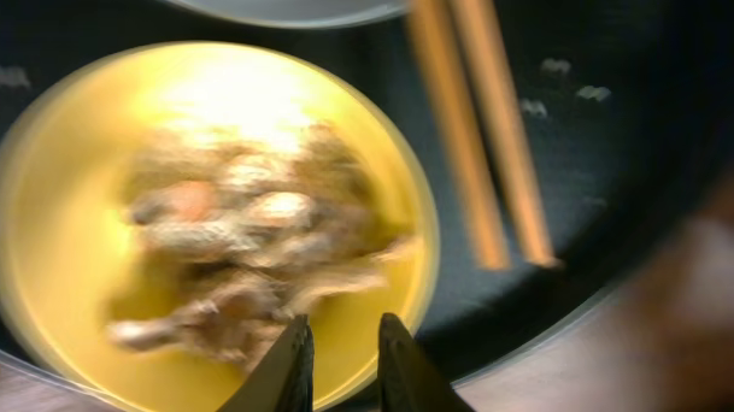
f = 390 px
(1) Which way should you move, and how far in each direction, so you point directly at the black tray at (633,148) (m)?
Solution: About 0.124 m to the right and 0.017 m up.
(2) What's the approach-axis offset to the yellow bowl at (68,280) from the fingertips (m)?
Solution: About 0.025 m, forward only.
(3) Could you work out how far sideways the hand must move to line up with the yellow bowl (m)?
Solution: Close to 0.086 m to the left.
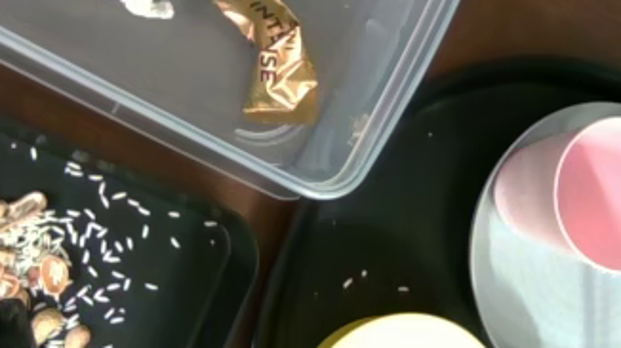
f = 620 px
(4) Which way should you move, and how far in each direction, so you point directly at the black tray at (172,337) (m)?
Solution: About 0.088 m to the left and 0.179 m down.
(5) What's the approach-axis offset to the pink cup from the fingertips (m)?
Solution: About 0.201 m, forward only.
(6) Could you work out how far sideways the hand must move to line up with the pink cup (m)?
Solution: Close to 0.131 m to the right.
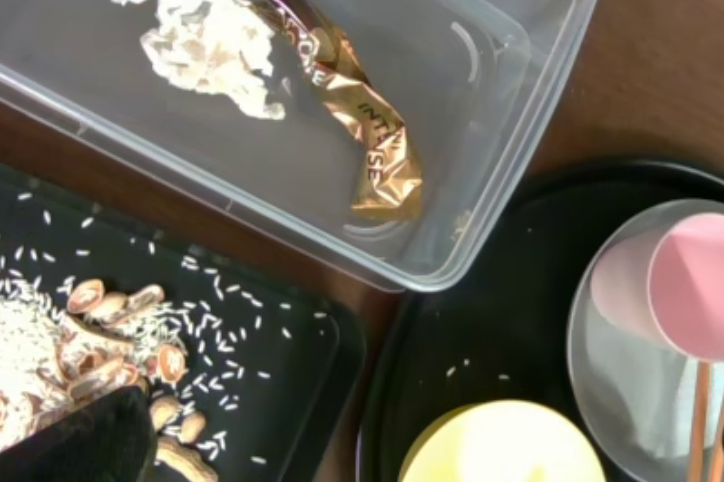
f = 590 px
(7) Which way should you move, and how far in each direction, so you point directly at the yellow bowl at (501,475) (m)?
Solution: About 0.035 m to the right and 0.225 m down.
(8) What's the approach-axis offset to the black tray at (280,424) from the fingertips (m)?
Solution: About 0.168 m, forward only.
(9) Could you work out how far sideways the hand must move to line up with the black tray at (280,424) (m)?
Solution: Close to 0.090 m to the left.
